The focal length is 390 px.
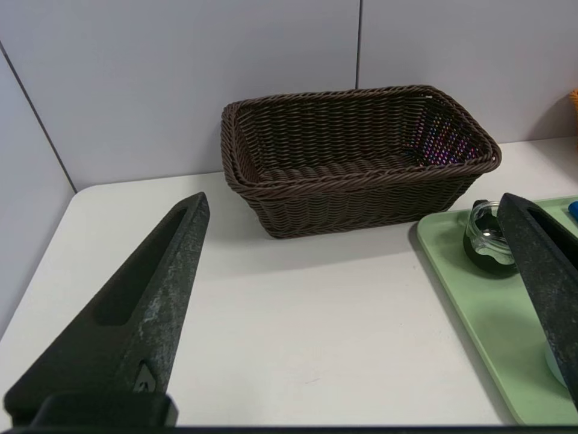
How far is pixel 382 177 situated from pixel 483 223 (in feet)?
0.45

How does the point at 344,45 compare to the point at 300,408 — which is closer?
the point at 300,408

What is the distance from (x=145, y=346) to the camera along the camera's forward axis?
0.259ft

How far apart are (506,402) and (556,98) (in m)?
0.48

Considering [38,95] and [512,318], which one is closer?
[512,318]

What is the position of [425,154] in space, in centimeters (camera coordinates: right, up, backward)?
(19.3, 8.8, -53.2)

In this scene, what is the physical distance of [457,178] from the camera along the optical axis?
0.39 m

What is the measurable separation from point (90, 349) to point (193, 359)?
0.980ft

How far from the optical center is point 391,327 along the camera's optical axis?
14.02 inches

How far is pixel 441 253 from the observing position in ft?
1.36

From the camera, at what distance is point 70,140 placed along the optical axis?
51.6 centimetres

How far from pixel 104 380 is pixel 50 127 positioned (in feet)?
1.73

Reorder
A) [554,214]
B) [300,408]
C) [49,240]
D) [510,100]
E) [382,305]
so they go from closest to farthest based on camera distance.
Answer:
[300,408] → [382,305] → [554,214] → [49,240] → [510,100]

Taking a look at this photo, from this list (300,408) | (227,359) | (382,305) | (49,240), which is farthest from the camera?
(49,240)

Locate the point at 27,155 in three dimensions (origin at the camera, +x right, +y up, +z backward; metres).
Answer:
(-0.298, 0.070, -0.466)

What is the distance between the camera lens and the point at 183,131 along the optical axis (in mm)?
527

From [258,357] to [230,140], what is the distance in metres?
0.23

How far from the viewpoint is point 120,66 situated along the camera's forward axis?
0.47 meters

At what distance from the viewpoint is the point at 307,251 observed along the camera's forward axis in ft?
1.44

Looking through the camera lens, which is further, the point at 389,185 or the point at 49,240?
the point at 49,240

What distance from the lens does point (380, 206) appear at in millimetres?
426

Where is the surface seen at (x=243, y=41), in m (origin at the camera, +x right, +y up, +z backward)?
(-0.053, 0.209, -0.465)

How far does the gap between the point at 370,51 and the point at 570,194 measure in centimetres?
32.8
